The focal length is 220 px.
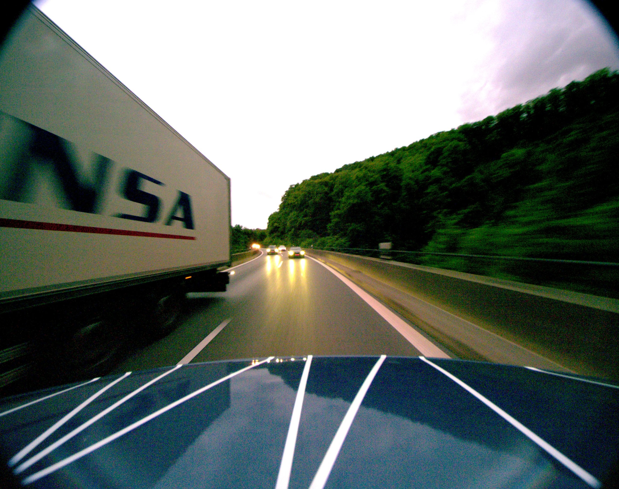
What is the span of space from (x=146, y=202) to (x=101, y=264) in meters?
1.19

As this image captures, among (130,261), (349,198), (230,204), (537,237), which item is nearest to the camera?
(130,261)

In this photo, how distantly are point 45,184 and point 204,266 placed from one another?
11.2 ft

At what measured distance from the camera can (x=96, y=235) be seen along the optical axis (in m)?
2.62

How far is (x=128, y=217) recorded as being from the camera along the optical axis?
3102mm

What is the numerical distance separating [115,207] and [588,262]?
14.3 m

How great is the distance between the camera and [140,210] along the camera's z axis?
3.32m

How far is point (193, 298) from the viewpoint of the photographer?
4.64 m

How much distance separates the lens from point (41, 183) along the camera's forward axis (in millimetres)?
2096

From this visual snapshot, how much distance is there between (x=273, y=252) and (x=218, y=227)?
32818 millimetres

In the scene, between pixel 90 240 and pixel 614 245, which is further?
pixel 614 245

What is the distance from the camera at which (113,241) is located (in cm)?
286

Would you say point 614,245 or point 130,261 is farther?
point 614,245

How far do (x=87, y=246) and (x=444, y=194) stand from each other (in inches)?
3738

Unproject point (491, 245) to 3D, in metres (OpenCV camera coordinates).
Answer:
(11.96, -0.11, 14.41)

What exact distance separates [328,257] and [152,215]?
17.7m

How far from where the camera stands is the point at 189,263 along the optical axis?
465 centimetres

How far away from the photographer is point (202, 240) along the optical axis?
5.28 m

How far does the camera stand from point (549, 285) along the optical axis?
9645 millimetres

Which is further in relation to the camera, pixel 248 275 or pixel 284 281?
pixel 248 275

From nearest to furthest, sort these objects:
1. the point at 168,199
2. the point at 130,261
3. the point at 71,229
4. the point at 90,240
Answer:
1. the point at 71,229
2. the point at 90,240
3. the point at 130,261
4. the point at 168,199

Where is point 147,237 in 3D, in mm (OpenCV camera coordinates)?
(-2599, -146, 3466)

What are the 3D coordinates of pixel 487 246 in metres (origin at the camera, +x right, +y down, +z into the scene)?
(11.85, -0.05, 14.61)
